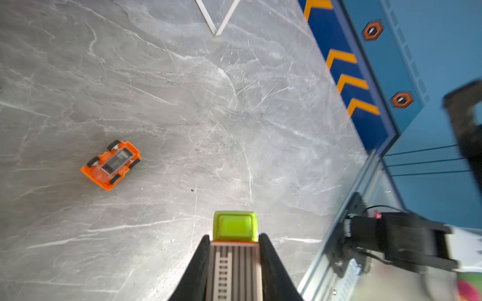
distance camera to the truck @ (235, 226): 10 centimetres.
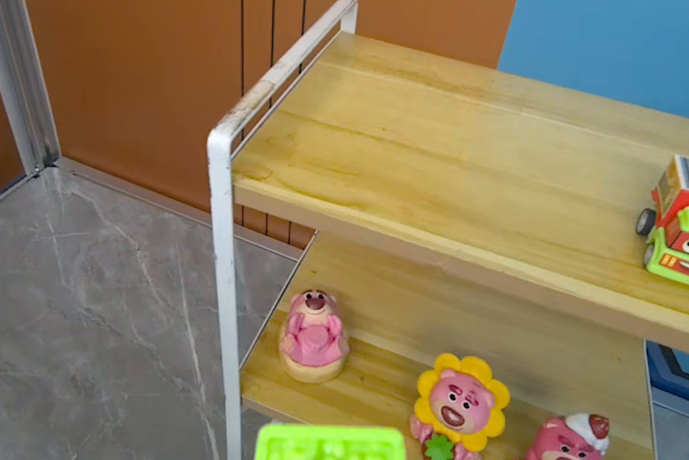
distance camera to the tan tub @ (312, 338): 39 centimetres.
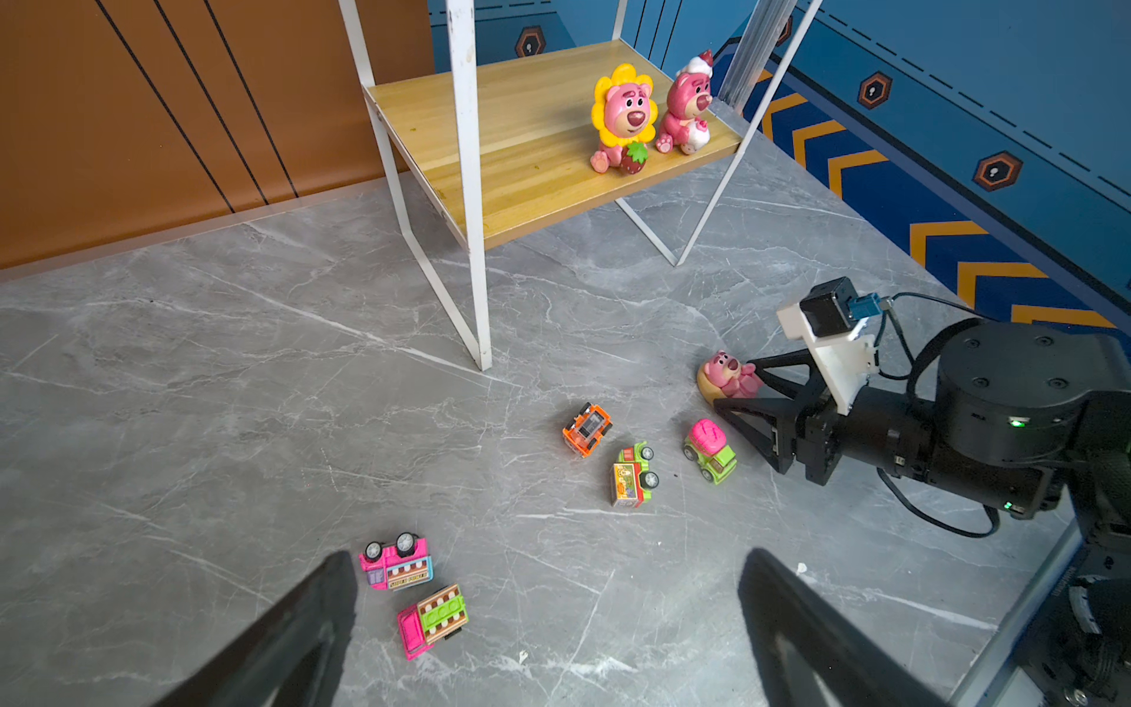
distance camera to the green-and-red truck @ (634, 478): 34 centimetres.
